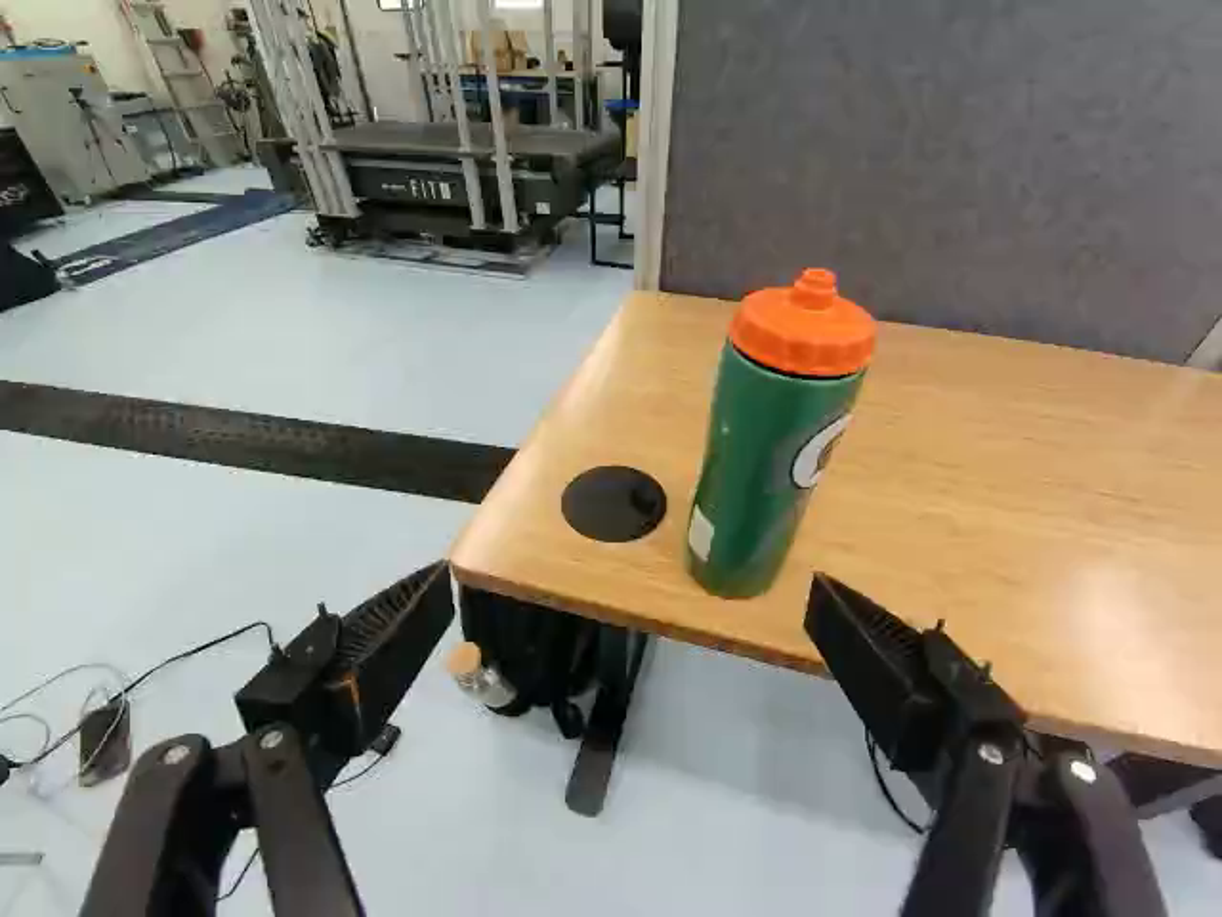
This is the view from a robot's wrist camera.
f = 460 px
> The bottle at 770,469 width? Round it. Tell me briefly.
Roughly 6 centimetres.
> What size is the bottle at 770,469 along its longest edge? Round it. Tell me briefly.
around 20 centimetres
